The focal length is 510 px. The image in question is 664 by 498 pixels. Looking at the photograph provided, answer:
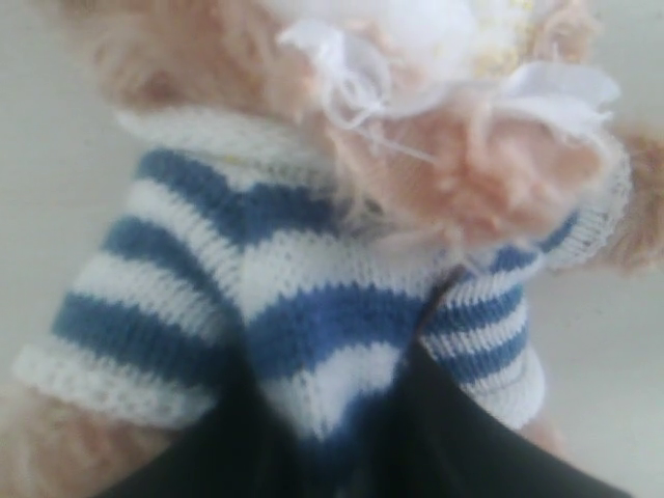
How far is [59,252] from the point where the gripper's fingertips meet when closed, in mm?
91

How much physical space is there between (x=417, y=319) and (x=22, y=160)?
12.0cm

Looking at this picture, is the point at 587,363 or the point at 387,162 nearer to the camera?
the point at 387,162

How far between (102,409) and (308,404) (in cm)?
3.3

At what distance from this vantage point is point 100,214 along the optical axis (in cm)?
15.3

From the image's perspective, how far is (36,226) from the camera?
0.15 m

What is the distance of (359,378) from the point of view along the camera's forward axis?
83mm

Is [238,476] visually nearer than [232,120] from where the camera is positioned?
Yes

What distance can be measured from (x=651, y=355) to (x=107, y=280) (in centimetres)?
21.6

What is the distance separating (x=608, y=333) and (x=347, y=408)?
0.549 feet

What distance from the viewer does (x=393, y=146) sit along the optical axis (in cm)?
8.9

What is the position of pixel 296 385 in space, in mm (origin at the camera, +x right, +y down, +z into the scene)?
(-5, 25, 79)

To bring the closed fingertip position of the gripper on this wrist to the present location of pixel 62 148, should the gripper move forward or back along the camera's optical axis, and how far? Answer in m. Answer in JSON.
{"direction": "forward", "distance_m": 0.027}

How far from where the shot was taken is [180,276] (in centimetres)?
8.6

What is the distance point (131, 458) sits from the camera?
0.272 feet

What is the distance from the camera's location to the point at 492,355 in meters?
0.11

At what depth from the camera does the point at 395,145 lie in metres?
0.09

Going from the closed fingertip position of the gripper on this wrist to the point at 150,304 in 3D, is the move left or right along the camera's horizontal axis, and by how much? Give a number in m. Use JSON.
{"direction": "left", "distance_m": 0.031}

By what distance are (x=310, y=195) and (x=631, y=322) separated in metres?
0.18

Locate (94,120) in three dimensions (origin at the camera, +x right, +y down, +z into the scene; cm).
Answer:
(-6.7, -3.0, 14.7)

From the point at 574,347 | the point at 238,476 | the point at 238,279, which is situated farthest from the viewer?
the point at 574,347

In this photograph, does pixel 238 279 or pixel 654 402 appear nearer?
pixel 238 279

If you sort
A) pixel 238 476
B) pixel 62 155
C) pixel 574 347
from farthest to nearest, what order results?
pixel 574 347 → pixel 62 155 → pixel 238 476

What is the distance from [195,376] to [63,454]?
0.080 ft

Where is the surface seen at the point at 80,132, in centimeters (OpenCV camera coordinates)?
(-7.1, -2.7, 14.7)

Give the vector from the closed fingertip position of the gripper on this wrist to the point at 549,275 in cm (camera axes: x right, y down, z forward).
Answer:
(8.1, -1.3, 7.5)

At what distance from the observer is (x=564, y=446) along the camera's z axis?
21.2cm
